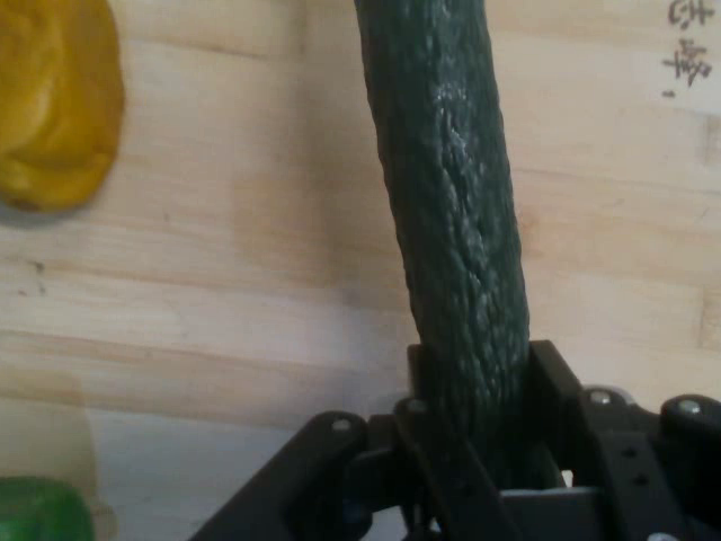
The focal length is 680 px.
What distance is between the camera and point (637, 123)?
0.231 metres

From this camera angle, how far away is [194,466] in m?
0.239

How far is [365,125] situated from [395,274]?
0.053 m

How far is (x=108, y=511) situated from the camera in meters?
0.239

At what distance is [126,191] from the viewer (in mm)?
238

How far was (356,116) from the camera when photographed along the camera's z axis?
236 millimetres

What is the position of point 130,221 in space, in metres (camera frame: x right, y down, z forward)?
(-0.080, -0.017, 0.238)

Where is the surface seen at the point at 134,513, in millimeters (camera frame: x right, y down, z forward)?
(-79, 85, 239)

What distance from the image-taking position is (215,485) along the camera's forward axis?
9.44 inches

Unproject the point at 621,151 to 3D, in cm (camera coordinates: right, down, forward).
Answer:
(8.8, -4.0, 23.2)

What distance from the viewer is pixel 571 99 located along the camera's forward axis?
0.231 meters

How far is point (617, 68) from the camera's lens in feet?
0.756

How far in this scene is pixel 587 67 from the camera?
231 millimetres
